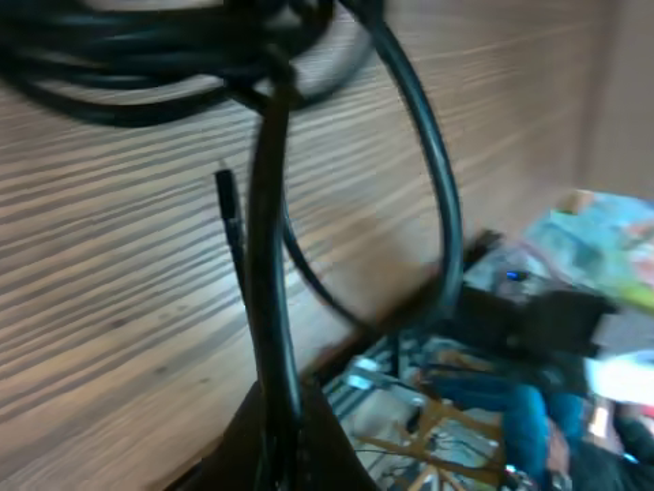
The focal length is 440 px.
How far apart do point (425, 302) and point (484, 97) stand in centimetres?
21.8

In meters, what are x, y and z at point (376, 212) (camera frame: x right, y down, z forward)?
(0.040, -0.028, 0.373)

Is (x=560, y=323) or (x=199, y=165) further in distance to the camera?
(x=560, y=323)

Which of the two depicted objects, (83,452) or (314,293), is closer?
(83,452)

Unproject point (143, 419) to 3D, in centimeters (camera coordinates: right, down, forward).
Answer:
(-10.9, 10.3, 25.3)

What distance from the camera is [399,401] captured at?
17.73 inches

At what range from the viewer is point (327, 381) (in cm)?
37.3

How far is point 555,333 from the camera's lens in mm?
391

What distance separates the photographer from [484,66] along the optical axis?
442mm

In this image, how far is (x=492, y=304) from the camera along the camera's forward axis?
1.455 ft

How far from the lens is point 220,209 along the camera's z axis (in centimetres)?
25.2

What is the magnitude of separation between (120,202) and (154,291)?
0.054m

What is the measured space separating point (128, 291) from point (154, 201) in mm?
49

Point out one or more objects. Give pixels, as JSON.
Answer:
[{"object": "cable", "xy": [271, 259]}, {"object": "blurred coils", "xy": [153, 55]}]

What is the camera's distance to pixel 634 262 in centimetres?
218.5

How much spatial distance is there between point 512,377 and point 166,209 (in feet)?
1.130

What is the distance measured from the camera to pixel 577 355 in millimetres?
371

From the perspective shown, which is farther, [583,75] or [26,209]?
[583,75]
